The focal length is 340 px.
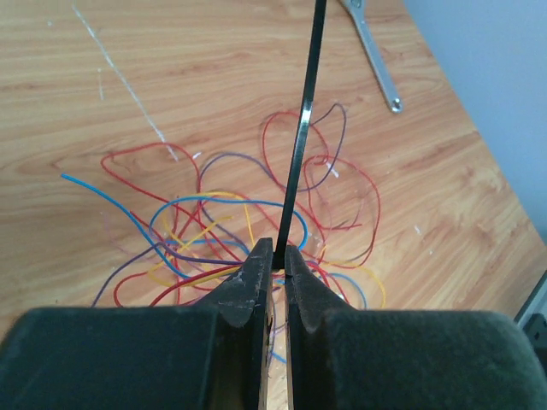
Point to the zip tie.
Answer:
(304, 128)

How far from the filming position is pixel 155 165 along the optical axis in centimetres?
28.5

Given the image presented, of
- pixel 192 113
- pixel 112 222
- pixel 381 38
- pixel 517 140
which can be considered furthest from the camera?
pixel 517 140

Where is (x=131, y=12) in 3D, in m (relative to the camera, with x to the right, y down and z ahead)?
(-0.145, -0.192, 0.323)

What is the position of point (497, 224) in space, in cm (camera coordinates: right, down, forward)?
(34.5, 2.5, 52.2)

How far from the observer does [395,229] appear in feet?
1.324

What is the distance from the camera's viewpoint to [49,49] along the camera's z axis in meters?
0.273

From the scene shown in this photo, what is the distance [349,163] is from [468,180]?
24.8 cm

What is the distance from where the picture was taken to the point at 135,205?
26.6 centimetres

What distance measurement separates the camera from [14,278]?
0.214m

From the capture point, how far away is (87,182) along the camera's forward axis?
0.833ft

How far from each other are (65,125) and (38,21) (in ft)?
0.324

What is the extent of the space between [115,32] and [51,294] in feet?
0.781

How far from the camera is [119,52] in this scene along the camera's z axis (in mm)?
303

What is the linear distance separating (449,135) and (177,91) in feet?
1.432

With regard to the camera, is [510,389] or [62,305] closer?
[510,389]

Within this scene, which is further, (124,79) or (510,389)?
(124,79)

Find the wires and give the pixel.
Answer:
[262,212]

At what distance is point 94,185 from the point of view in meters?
0.256
